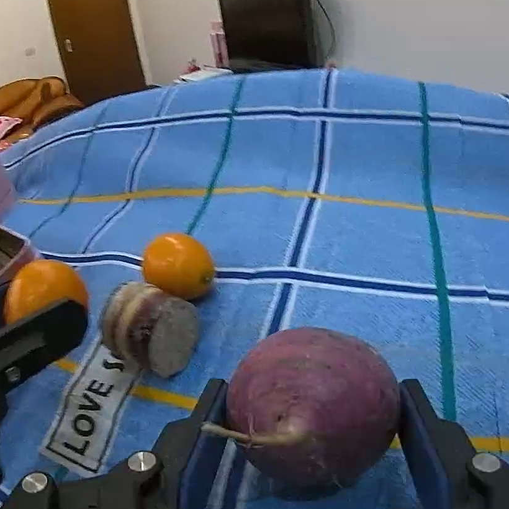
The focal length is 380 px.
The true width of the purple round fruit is 4.8 centimeters.
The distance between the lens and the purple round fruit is 9.1 centimeters.
